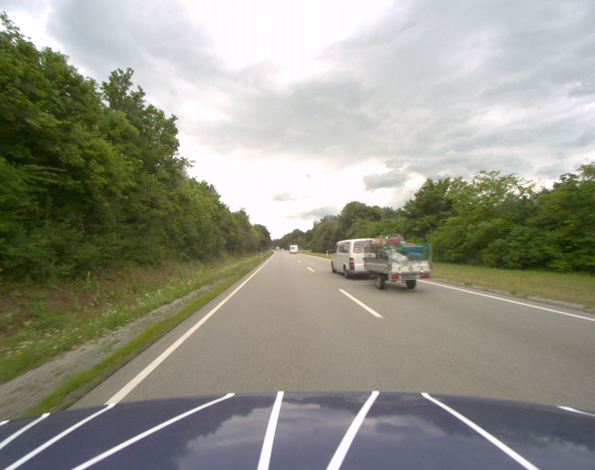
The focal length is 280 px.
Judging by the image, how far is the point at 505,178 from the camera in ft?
85.8

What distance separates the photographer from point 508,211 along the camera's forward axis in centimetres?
2471

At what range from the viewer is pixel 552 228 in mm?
20936

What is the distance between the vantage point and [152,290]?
11.5 metres

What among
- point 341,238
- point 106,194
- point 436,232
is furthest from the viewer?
point 341,238

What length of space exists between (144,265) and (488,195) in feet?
103

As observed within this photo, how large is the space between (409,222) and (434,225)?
11.5 feet

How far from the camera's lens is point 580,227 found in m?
20.6

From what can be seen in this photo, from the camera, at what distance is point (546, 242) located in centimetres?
2048

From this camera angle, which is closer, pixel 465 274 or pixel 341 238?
pixel 465 274

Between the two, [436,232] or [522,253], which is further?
[436,232]

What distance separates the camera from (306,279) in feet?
48.0

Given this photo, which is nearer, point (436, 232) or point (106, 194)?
point (106, 194)

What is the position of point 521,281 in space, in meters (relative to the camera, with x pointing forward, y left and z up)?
(15.34, -11.64, -2.50)

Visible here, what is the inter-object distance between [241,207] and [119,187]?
60.5 m

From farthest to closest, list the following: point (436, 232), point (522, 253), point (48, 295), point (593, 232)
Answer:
point (436, 232) > point (522, 253) > point (593, 232) > point (48, 295)

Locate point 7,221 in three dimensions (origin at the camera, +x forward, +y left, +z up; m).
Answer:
(7.02, 7.72, 0.36)

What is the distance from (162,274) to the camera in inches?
583

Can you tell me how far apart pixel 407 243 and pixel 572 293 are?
321 inches

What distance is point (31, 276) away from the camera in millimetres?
7212

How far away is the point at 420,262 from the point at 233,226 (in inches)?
1485

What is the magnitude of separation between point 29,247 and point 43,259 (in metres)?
1.39

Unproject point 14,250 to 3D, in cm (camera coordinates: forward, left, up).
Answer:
(693, 748, -40)
